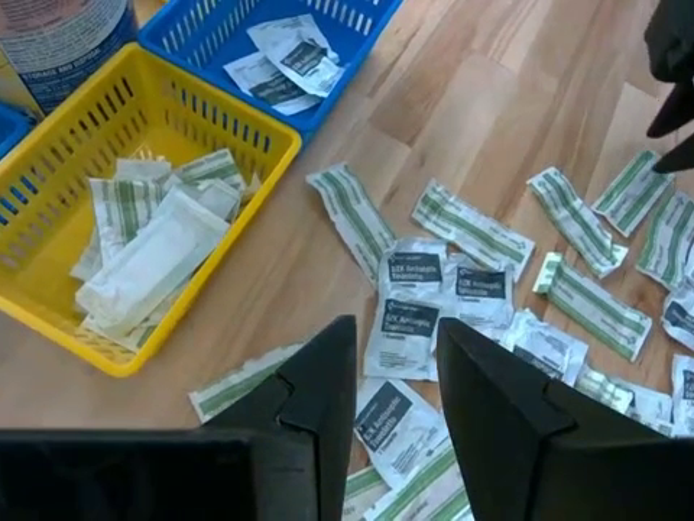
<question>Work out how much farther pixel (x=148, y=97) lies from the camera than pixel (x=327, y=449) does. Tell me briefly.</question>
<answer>Roughly 22.2 cm farther from the camera.</answer>
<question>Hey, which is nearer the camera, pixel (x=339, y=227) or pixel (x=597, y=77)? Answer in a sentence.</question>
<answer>Pixel (x=339, y=227) is in front.</answer>
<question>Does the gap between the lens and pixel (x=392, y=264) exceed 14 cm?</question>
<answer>Yes.</answer>
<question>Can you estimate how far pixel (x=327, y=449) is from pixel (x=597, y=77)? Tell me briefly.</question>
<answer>roughly 43.7 cm</answer>
